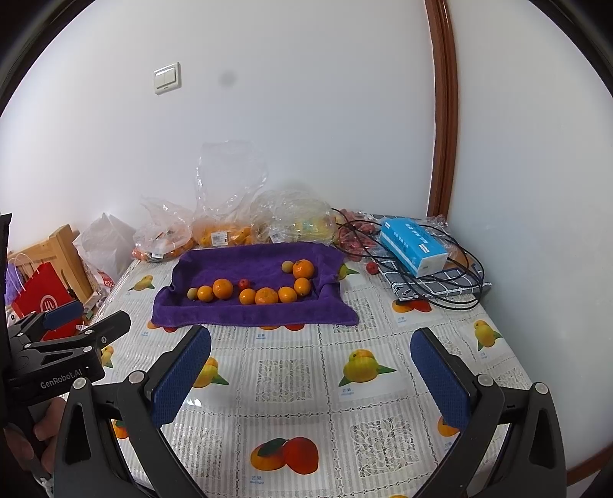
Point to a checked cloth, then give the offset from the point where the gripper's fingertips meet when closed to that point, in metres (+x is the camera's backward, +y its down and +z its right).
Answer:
[437,285], offset (-0.307, 0.017, 0.259)

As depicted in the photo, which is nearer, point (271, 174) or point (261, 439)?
point (261, 439)

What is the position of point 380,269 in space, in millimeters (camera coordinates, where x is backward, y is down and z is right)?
(-498, 20, 149)

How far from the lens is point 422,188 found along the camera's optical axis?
2.228ft

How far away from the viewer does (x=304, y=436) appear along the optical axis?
23.4 centimetres

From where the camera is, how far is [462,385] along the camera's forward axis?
0.207 feet

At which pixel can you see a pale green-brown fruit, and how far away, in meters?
(192,294), 0.435 meters

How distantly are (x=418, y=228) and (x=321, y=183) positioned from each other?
1.013 ft

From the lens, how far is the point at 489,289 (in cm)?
46.5

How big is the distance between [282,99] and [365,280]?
1.676ft

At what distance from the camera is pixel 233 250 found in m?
0.546

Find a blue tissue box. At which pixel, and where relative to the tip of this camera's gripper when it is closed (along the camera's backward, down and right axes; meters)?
[414, 245], offset (-0.329, -0.067, 0.213)

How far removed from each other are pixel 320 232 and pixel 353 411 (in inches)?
14.66

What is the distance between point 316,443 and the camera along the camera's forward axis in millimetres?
226

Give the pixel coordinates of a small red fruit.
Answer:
(244, 283)

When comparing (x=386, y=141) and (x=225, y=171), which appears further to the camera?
(x=386, y=141)

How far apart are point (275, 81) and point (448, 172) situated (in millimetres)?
559

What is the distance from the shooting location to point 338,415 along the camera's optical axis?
256 mm

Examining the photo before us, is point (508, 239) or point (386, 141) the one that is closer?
point (508, 239)

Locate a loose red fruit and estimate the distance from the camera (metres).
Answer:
(370, 267), 0.499 metres

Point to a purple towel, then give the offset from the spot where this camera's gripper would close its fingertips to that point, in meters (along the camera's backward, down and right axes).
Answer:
(215, 318), offset (-0.257, 0.067, -0.172)

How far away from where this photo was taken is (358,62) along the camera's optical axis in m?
0.465

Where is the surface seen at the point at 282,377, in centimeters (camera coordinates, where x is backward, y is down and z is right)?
(-30.9, 17.0, -4.1)
